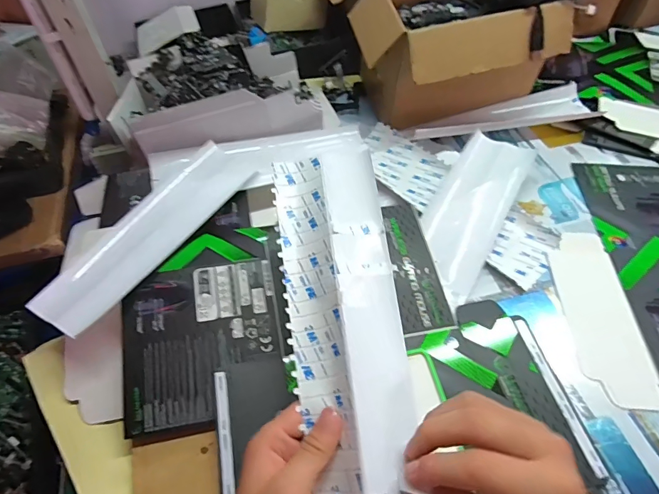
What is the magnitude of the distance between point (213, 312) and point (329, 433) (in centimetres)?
19.6

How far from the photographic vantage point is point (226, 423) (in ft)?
1.200

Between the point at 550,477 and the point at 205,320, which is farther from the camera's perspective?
the point at 205,320

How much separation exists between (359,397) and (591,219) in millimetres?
424

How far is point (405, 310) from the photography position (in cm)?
43.9

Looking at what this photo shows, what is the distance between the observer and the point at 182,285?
1.394 feet

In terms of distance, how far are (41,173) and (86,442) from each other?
1.350ft

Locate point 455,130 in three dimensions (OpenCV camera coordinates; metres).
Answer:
(0.169, -0.158, 0.575)

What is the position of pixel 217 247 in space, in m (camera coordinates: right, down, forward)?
(-0.125, 0.001, 0.454)

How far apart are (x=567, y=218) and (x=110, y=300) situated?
54.5cm

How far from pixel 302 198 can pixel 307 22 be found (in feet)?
1.847

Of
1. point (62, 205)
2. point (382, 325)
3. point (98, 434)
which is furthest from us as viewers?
point (62, 205)

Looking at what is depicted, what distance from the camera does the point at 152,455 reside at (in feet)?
1.231

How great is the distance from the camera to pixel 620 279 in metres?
0.476

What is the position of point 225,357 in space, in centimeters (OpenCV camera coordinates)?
(-10.4, 10.9, 40.3)

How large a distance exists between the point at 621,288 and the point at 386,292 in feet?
1.016

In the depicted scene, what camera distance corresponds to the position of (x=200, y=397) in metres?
0.389

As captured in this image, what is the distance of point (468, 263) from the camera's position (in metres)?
0.482

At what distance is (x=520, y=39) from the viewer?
0.538 m

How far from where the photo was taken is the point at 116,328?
0.403m

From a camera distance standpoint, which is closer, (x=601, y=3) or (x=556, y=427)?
(x=556, y=427)

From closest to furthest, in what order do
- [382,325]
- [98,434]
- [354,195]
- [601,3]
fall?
[382,325] < [354,195] < [98,434] < [601,3]

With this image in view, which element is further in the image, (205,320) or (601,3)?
(601,3)
